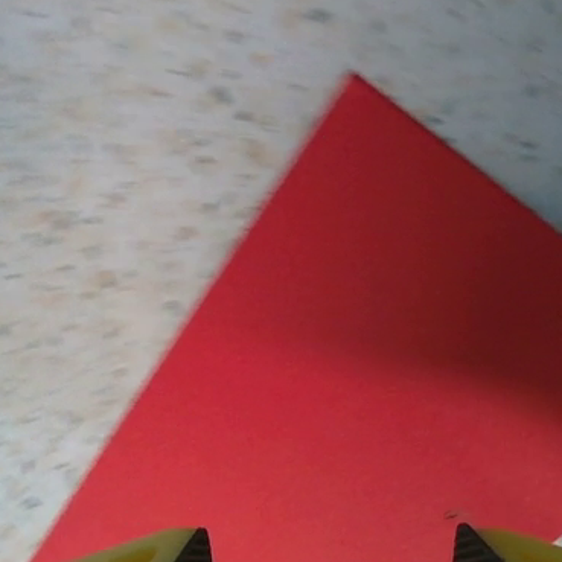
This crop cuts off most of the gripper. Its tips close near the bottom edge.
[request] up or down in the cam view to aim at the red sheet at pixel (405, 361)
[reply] up
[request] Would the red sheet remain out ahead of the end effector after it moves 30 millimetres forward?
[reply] yep
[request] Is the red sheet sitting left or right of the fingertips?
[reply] right
